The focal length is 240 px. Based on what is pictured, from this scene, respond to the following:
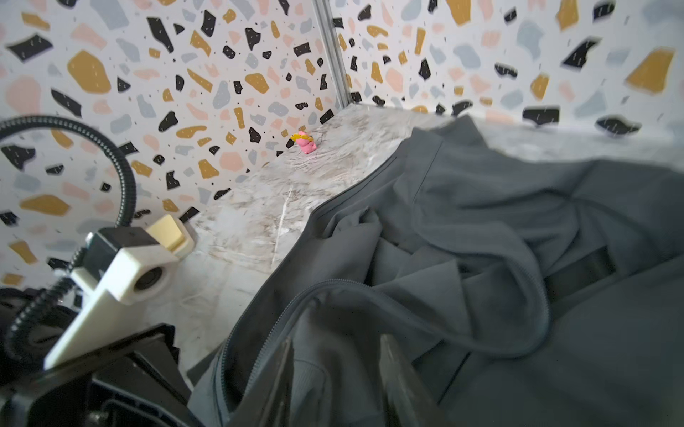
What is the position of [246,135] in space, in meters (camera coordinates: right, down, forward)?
(-0.249, -0.198, 0.662)

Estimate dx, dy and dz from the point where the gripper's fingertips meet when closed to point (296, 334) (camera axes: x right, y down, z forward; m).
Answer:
(-0.027, 0.031, 0.076)

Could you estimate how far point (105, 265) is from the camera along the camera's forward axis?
156mm

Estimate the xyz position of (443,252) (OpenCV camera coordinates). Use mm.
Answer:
(124, 44, 278)

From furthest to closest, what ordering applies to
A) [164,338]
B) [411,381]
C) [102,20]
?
[102,20] → [164,338] → [411,381]

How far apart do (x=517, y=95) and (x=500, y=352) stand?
461mm

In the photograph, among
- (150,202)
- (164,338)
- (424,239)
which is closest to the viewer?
(164,338)

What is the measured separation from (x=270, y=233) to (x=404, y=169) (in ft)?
0.855

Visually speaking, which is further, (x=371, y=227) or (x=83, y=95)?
(x=83, y=95)

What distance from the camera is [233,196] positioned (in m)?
0.586

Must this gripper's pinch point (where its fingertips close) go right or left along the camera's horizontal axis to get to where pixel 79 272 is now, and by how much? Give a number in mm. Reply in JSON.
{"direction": "left", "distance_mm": 169}

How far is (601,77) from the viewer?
1.200ft

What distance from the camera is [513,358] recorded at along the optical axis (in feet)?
0.640

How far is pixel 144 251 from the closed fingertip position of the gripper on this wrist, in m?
0.150

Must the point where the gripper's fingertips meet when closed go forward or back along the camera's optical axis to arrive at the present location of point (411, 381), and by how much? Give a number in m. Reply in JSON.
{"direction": "back", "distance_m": 0.026}

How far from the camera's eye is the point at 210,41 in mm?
547

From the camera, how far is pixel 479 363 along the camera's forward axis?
201mm

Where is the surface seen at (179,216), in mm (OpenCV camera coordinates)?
(-409, 12, 624)

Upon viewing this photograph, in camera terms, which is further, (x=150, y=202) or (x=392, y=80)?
(x=392, y=80)

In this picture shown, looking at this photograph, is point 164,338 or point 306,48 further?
point 306,48

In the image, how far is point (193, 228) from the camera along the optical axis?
0.542 m

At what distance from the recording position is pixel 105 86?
1.536ft

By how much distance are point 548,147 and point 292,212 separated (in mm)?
447

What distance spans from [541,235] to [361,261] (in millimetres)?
183

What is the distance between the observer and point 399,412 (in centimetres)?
6.9

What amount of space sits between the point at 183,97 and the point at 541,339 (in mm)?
715

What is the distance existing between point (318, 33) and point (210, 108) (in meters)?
0.366
